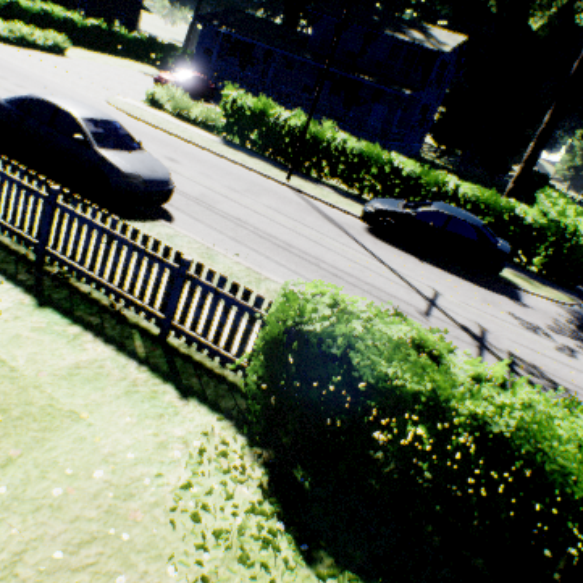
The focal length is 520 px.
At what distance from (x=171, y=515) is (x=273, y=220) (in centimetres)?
1063

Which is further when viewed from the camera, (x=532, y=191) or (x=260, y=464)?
(x=532, y=191)

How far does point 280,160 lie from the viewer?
23.7m

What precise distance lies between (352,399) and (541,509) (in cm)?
208

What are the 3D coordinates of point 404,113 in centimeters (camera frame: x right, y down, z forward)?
(863, -1369, 3855)

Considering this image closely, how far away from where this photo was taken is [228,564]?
15.6 ft

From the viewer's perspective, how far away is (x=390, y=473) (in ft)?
19.1

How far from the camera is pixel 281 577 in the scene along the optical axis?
481 centimetres

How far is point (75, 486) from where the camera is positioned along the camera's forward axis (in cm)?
486

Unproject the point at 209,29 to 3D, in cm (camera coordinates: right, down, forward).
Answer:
(-715, -2284, 4286)

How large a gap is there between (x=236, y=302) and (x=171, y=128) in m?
17.0

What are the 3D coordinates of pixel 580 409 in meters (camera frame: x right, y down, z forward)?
(3.12, 1.24, 5.79)

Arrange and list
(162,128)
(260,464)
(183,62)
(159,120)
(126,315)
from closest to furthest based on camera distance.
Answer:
(260,464) → (126,315) → (162,128) → (159,120) → (183,62)

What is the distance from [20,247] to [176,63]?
2014 inches

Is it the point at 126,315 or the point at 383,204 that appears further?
the point at 383,204

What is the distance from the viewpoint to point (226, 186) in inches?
644

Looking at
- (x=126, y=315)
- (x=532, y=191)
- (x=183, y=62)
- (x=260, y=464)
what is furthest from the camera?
(x=183, y=62)

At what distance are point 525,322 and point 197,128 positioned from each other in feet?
55.1

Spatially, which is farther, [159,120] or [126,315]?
[159,120]

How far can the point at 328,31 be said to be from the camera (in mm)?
39342

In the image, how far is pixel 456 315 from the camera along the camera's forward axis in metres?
12.8

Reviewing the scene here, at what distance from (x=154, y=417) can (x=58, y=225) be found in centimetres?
367

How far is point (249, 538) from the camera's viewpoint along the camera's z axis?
5.02 meters
